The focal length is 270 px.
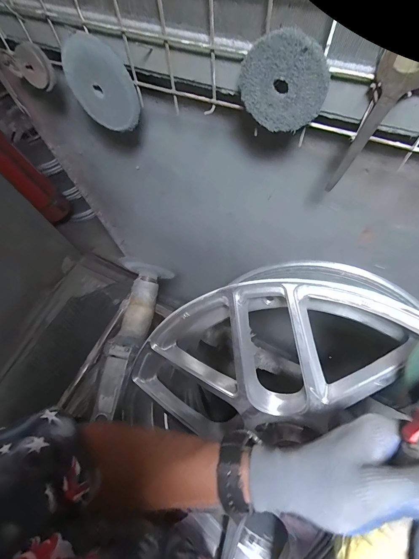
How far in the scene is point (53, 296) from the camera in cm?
144.6

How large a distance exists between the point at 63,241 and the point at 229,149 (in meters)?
1.422

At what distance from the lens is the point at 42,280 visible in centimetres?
138.8

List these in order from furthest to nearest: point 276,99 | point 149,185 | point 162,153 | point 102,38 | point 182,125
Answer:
1. point 149,185
2. point 162,153
3. point 182,125
4. point 102,38
5. point 276,99

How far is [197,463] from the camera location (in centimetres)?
24.5

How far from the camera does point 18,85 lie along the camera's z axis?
18.64 inches

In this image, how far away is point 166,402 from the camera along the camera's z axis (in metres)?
0.424

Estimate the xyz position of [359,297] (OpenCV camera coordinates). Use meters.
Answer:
(0.161, 0.020, 0.294)

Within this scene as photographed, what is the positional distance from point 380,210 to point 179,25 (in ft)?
1.143

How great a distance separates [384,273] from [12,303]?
1499 millimetres

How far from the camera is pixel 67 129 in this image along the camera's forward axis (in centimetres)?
57.0

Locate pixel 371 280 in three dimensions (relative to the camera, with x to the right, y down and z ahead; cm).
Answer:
(28.2, 0.2, 47.8)

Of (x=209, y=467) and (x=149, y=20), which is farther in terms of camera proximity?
(x=149, y=20)

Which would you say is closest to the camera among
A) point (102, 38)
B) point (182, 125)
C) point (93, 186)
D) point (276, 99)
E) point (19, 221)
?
point (276, 99)

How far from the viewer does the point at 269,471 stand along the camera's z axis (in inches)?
8.59

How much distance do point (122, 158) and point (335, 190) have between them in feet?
1.368

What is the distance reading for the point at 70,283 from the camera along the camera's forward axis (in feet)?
4.835

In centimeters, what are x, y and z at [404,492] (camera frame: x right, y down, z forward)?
(12.2, 13.3, 17.1)

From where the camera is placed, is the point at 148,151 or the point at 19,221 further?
the point at 19,221

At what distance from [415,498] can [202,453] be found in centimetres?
15.6

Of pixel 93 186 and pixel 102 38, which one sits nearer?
pixel 102 38

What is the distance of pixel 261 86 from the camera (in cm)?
27.2

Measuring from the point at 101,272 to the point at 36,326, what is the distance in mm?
409
